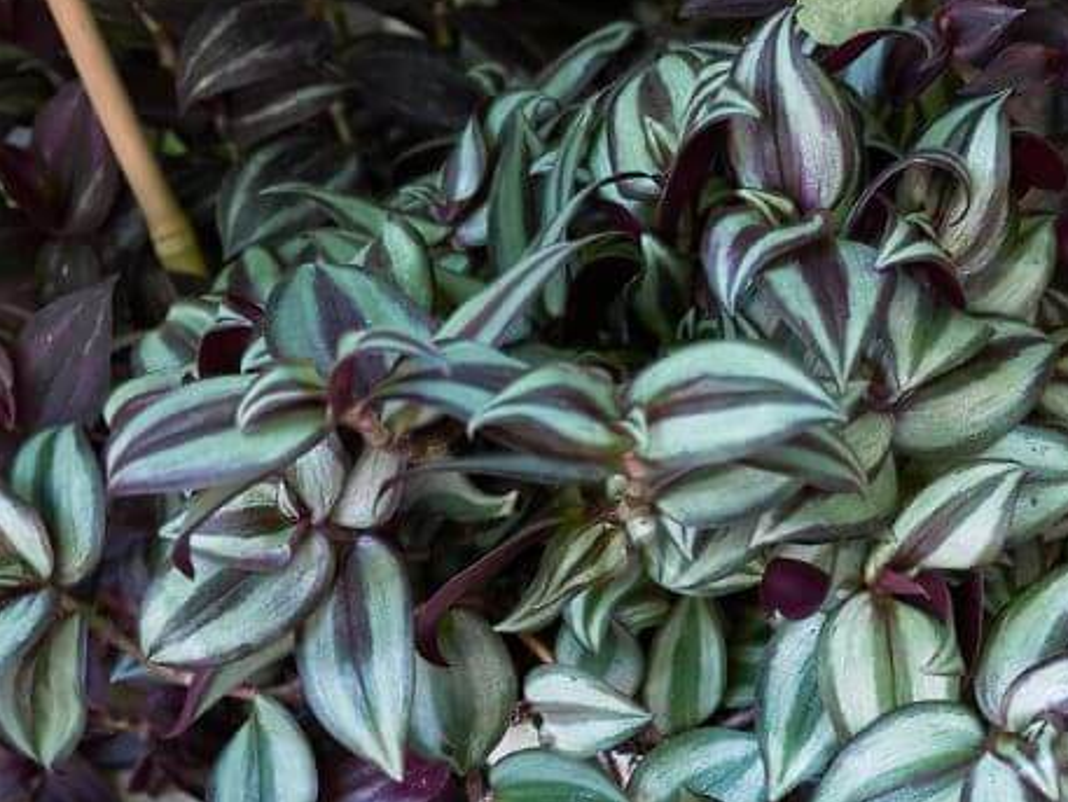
- What's the depth to the green leaf with white stripe located at (363, 658)? No need to be exact. Tell me briefly.
- Somewhere near 824 mm.
- If I'm looking through this camera, how far away is the variegated plant clump located at (648, 690)? No need to be exact. Answer in a sentence.
- It's roughly 877 mm from the lens.
- Give me the depth of point (447, 697). No need to be exact. Answer in a sentence.
- Its depth is about 865 mm.
- Estimate the camera's range to point (1003, 309). No need to be exact. Tell me briefly.
- 874 mm or so.
- Let me know the depth of point (669, 641). No need to be exact. Answer in a sentence.
- It's about 877 mm away.
- Depth estimate for point (643, 120), please. No need to be exact. Tell me briefly.
- Approximately 884 mm.
